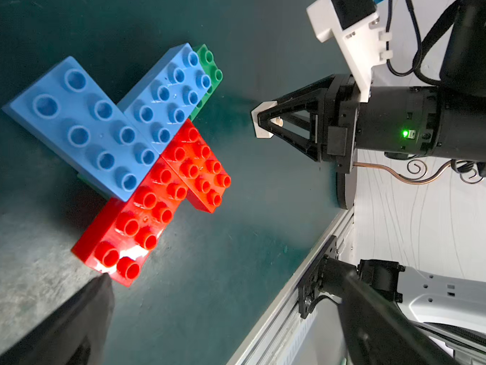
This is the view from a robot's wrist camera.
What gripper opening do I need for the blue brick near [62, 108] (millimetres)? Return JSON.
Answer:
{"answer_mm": 32}
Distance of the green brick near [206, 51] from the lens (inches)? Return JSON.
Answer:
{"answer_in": 7.0}
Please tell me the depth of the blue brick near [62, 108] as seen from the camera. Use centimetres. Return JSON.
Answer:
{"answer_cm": 10.3}
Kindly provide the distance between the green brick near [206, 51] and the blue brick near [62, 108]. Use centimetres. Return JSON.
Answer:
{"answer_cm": 10.7}
